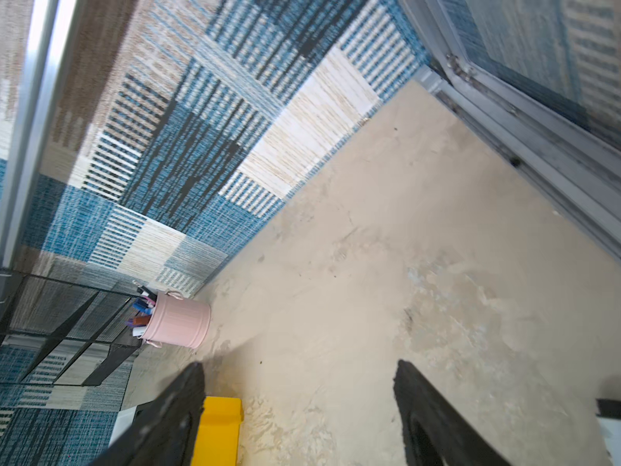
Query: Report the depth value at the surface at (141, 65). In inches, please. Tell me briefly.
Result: The surface at (141, 65) has a depth from the camera of 14.0 in.
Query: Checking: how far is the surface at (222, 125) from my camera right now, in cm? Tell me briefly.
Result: In this image, the depth of the surface at (222, 125) is roughly 43.3 cm.
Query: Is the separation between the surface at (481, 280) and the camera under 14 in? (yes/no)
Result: Yes.
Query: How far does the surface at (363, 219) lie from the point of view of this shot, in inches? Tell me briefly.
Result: From the lens, the surface at (363, 219) is about 13.9 in away.
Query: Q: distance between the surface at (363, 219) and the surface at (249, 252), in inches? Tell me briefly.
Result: Measured point to point, the surface at (363, 219) and the surface at (249, 252) are 11.3 in apart.
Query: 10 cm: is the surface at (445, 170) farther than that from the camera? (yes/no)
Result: Yes.
